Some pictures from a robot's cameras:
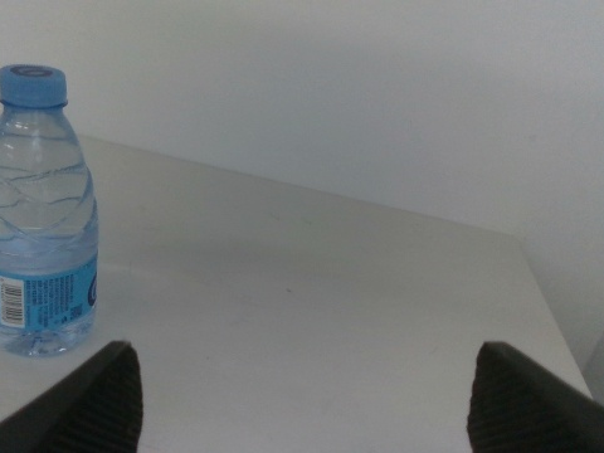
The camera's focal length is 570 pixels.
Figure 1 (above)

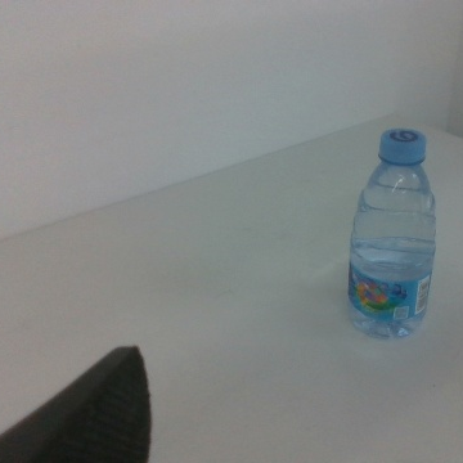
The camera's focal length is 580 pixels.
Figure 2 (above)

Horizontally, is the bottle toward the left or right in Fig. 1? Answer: left
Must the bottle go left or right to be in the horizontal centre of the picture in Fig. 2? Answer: left
